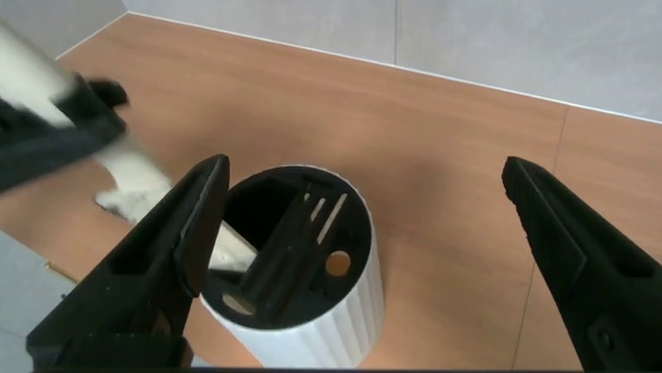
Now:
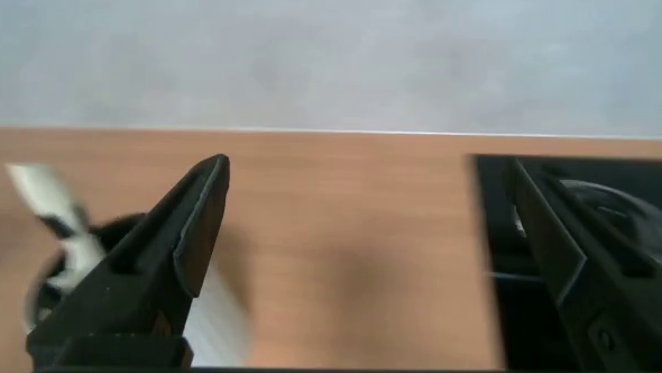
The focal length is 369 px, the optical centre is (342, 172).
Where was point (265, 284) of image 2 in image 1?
[422, 285]
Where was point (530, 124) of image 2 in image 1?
out of view
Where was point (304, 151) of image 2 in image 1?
[476, 111]
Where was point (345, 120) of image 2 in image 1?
[536, 79]
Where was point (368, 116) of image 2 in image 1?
[574, 80]
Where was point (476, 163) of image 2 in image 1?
out of view
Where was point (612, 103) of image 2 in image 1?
out of view
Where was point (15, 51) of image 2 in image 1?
out of view
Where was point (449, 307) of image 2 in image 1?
out of view
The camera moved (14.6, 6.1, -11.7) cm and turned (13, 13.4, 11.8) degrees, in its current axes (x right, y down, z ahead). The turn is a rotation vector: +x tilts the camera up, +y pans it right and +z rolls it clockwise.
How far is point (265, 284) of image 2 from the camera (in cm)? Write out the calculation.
Same point in image 1: (422, 285)
Lens distortion: small
With the camera's turn undone = (422, 285) rotated by (-13, -13.4, -11.8) degrees = (370, 368)
Shift in x = 370 - 265 = 105 px
Pixels from centre = 370 - 342 = 28 px
Depth = (focal length * move right - pixels from centre * move ahead) / shift = (369 * 14.6 - 28 * (-11.7)) / 105 = (5387.4 - (-327.6)) / 105 = 5715 / 105 = 54.4 cm
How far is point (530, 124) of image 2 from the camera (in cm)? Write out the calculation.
Same point in image 1: out of view, so can't triangulate
Estimated depth ≈ 76.6 cm
